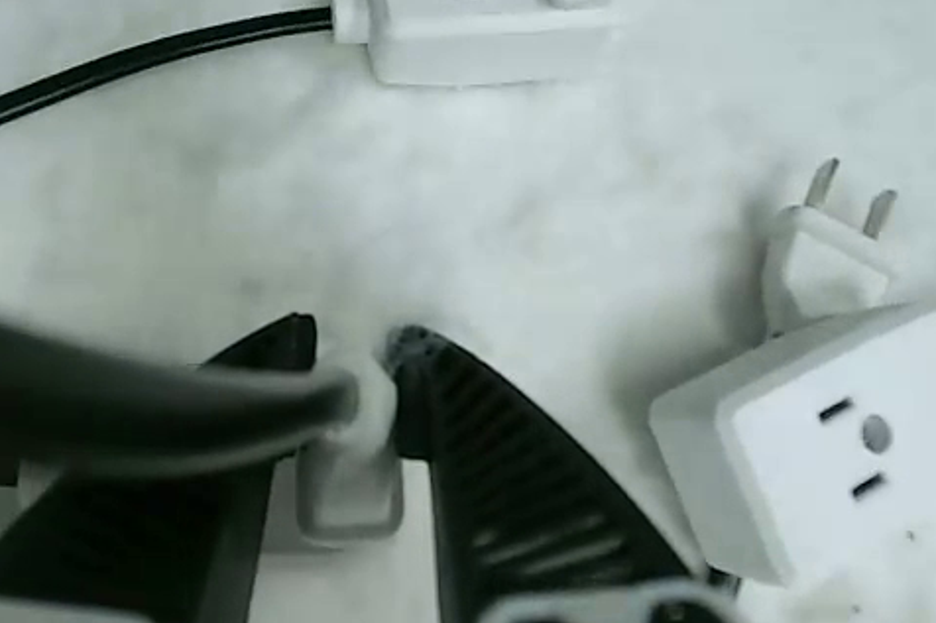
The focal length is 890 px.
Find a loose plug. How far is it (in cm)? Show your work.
Position in the image: (817, 252)
Edges: (767, 245), (873, 252)
Apparent size = √((873 - 767)² + (252 - 245)²) = 106 px
Real size ≈ 1.9 cm
Depth = focal length · real size / apparent size = 890 · 1.9 / 106 = 16.0 cm
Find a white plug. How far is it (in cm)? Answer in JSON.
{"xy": [349, 498], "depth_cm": 12.0}
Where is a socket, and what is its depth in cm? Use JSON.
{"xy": [840, 441], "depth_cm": 13.7}
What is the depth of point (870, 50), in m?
0.205
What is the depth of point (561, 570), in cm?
8.8
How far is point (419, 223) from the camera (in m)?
0.172
